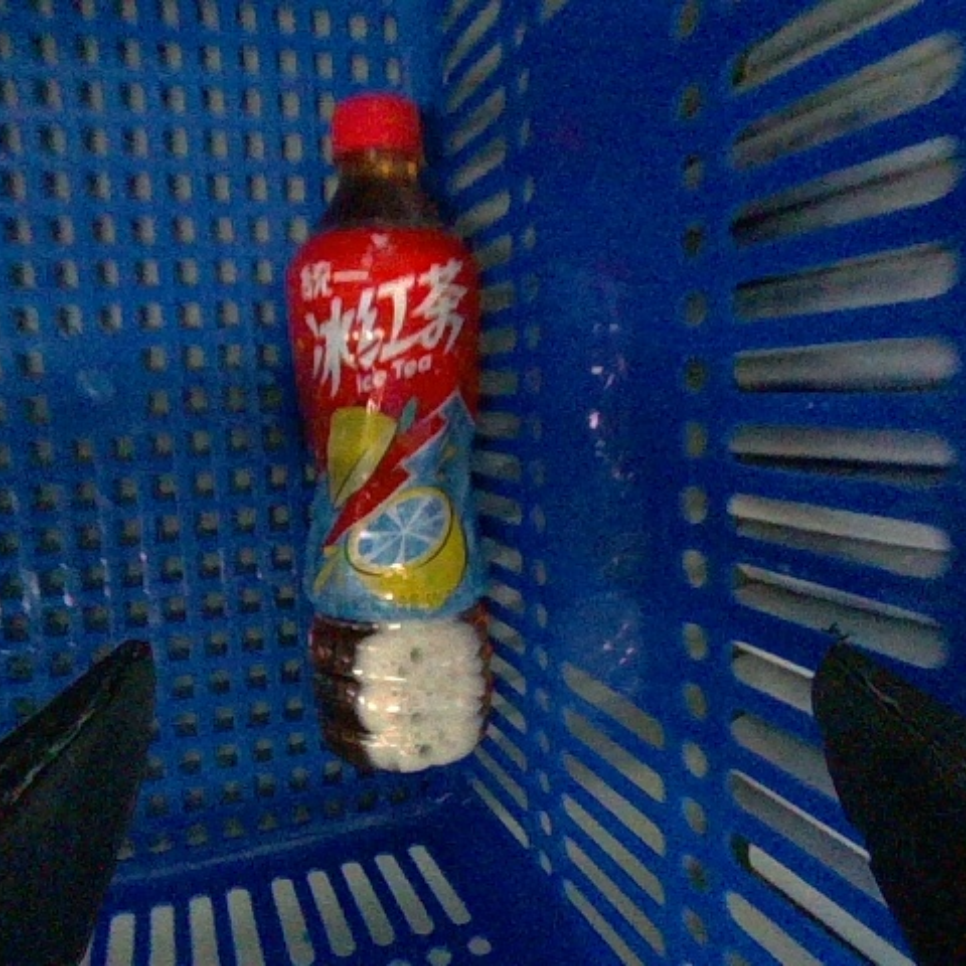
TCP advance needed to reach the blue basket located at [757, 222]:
9.0 cm
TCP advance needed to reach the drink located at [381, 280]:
16.7 cm
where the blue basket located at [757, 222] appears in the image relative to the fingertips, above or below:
above
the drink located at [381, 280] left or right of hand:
left
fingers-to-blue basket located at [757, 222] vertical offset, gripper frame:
3.7 cm up
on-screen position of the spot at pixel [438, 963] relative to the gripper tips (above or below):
below
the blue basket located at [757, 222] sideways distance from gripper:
6.1 cm right
